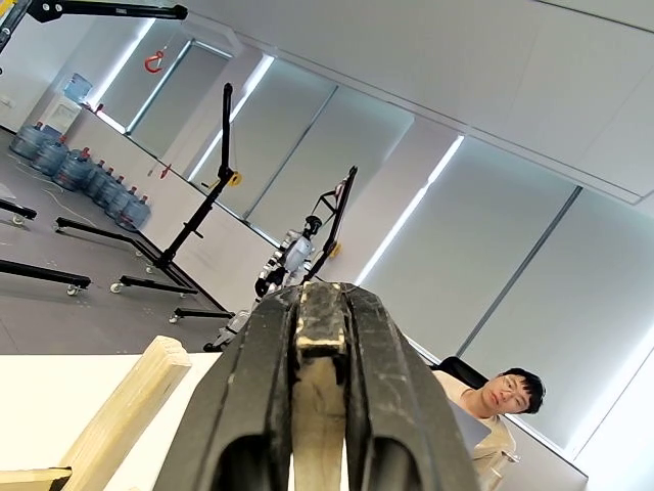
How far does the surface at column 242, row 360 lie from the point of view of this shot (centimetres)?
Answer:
6.2
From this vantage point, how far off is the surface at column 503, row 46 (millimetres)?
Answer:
1629
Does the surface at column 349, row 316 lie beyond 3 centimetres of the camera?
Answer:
Yep
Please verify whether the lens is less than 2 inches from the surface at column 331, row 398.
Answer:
Nope
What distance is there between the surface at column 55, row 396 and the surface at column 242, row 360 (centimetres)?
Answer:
49.6
